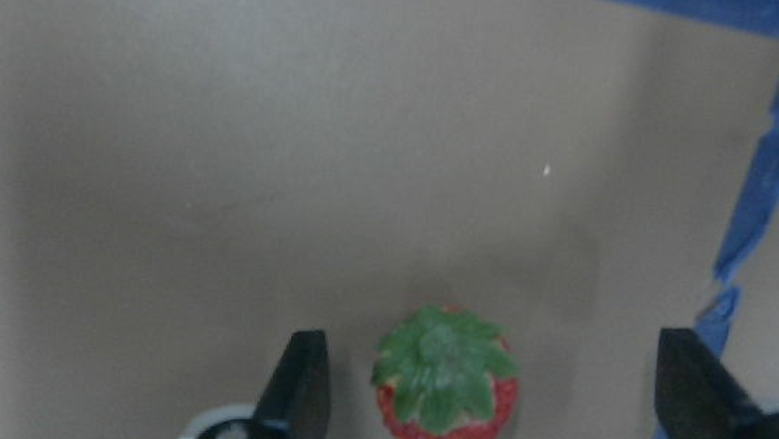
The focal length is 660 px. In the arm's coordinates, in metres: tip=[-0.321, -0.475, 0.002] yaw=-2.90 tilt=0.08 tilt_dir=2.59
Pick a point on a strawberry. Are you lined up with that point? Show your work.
Strawberry: at (443, 377)
Spot straight below the gripper: (491, 358)
Offset right in the image ~ -0.012 m
Offset up in the image ~ 0.009 m, ignoring height (the point only appears below the landing spot because of the viewpoint)
Image right, in the arm's axes = (cos(yaw), sin(yaw)) = (cos(-2.90), sin(-2.90)) = (-0.971, -0.239)
Image up, in the arm's axes = (-sin(yaw), cos(yaw)) = (0.239, -0.971)
Move = offset right * image right + offset up * image up = -0.012 * (-0.971, -0.239) + 0.009 * (0.239, -0.971) = (0.014, -0.006) m
Goal = tip + move = (-0.321, -0.475) + (0.014, -0.006) = (-0.307, -0.481) m
Distance to move = sqrt(0.014**2 + (-0.006)**2) = 0.015 m
Lined up (within 0.02 m)? 0.015 < 0.02, so yes
